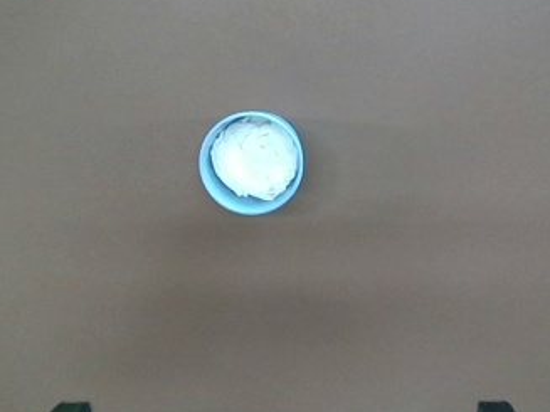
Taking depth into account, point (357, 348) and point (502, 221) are 184 mm apart.
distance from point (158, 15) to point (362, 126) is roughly 205 mm
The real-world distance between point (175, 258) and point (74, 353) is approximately 140 mm.
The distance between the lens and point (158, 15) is 574 mm.
